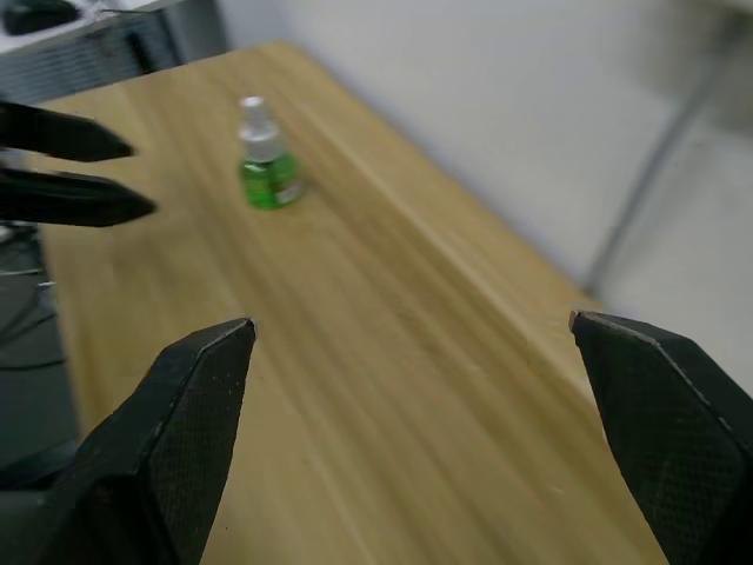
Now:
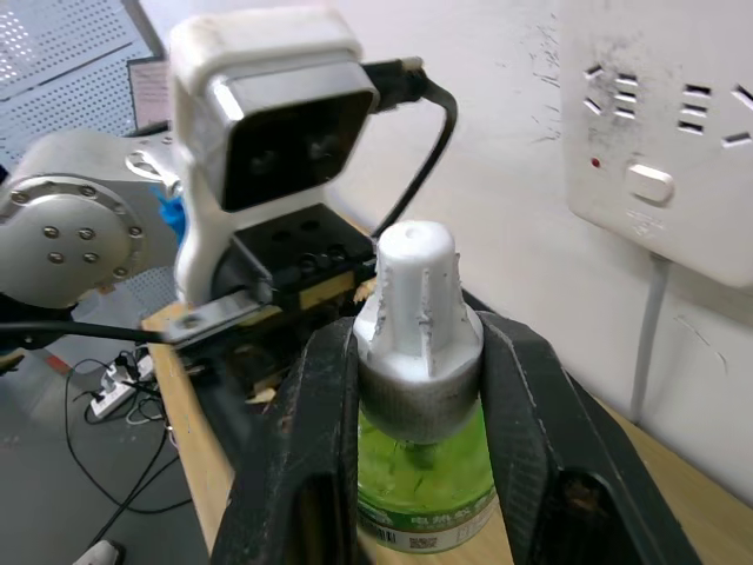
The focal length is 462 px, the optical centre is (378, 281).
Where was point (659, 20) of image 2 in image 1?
out of view
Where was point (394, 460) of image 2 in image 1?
moved
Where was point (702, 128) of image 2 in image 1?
out of view
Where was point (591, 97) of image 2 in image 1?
out of view
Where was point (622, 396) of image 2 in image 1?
[578, 261]
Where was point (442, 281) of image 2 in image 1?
moved
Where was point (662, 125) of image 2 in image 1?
out of view
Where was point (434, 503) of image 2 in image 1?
moved
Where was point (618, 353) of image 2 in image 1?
[590, 205]
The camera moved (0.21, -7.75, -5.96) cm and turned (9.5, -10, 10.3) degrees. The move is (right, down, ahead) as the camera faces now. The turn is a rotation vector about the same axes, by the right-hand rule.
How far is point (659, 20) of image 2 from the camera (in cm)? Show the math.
In image 1: out of view, so can't triangulate
Depth by eye ≈ 15.5 cm
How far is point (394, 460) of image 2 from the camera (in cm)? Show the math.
In image 1: it moved, so can't triangulate
Depth by eye ≈ 9.7 cm
